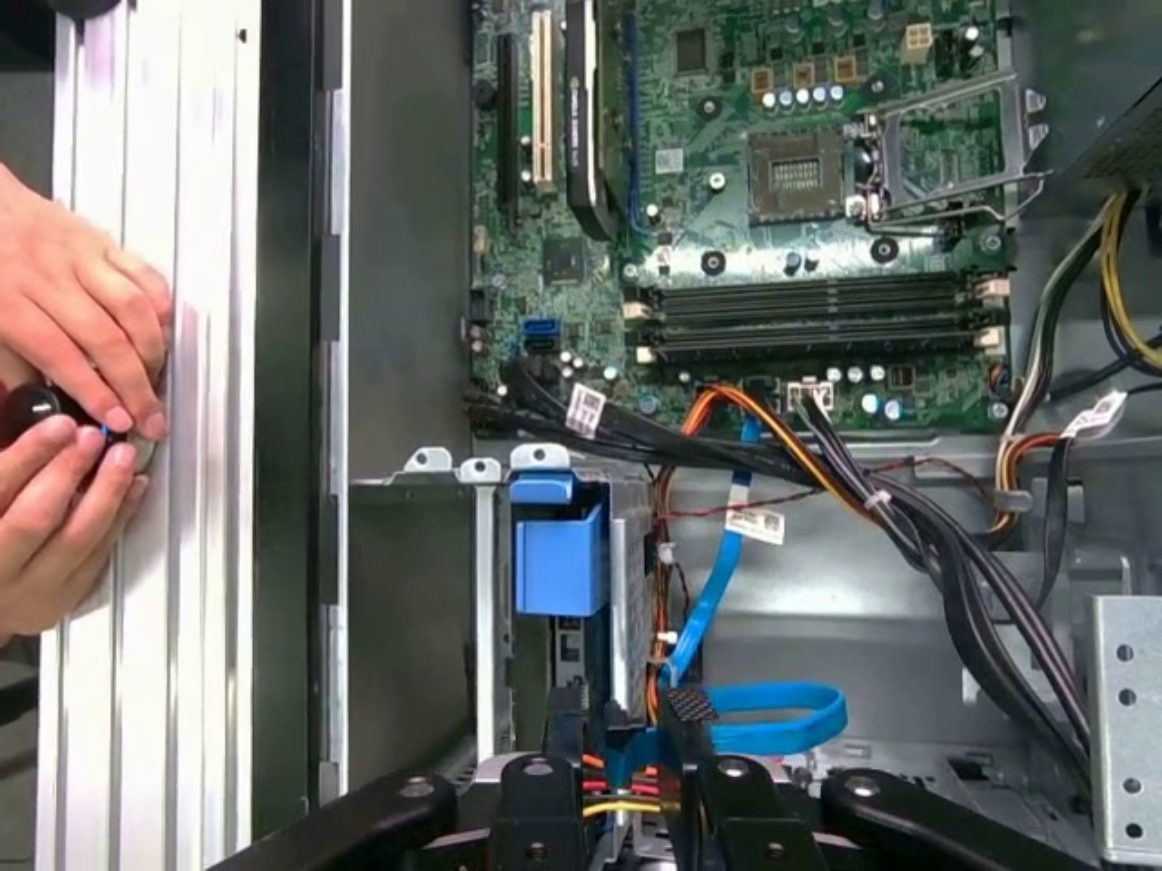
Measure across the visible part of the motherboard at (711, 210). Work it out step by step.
Physical size ~ 24.6 cm
Edge pixels: (473, 206), (1007, 216)
Apparent size = sqrt((1007 - 473)**2 + (216 - 206)**2) = 534 px
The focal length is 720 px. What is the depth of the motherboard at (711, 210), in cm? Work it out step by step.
Depth = focal length * physical size / apparent size = 720 * 24.6 / 534 = 33.2 cm
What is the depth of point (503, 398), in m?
0.34
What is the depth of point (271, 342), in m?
0.21
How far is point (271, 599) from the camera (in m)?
0.20
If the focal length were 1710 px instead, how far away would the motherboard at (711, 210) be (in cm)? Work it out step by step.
Depth = focal length * physical size / apparent size = 1710 * 24.6 / 534 = 78.8 cm
